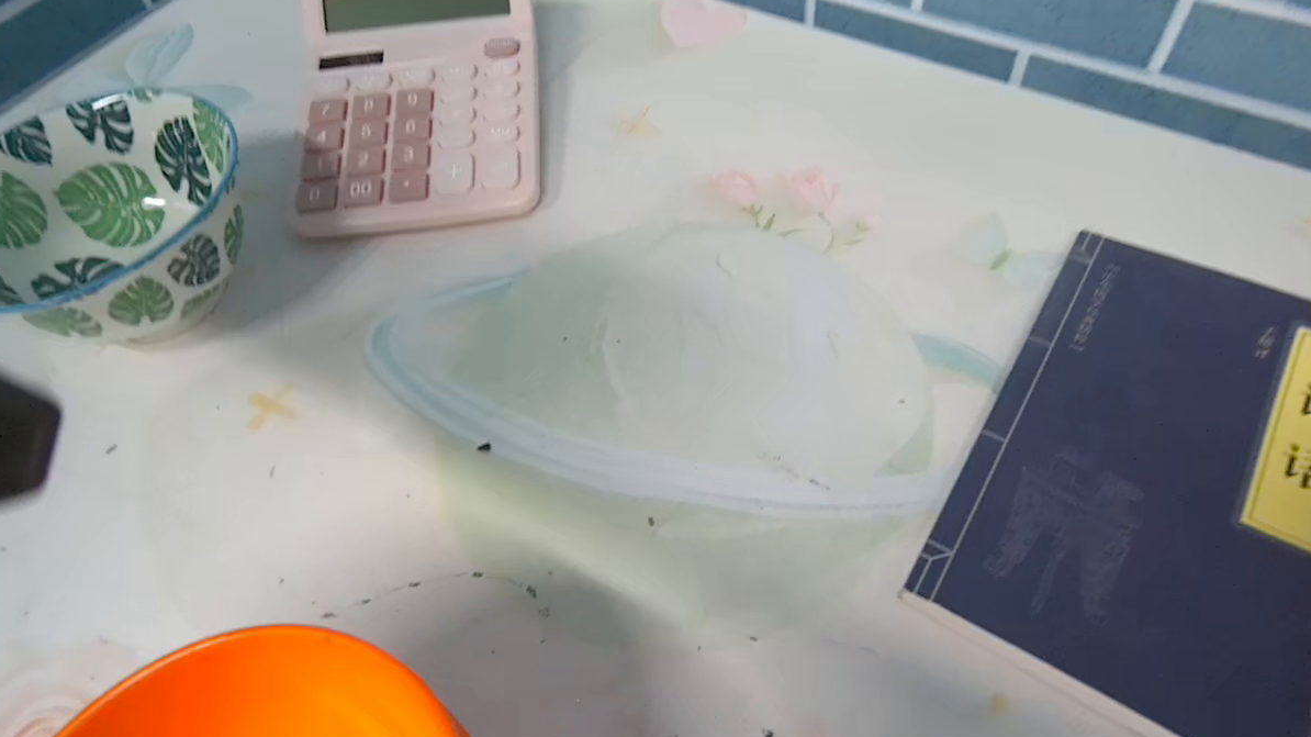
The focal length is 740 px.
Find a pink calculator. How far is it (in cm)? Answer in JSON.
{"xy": [419, 116], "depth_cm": 36.3}
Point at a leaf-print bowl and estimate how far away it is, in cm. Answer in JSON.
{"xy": [76, 231], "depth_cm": 33.5}
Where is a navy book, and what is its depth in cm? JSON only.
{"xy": [1174, 510], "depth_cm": 25.8}
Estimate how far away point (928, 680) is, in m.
0.240
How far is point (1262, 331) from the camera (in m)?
0.292
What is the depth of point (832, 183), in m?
0.358
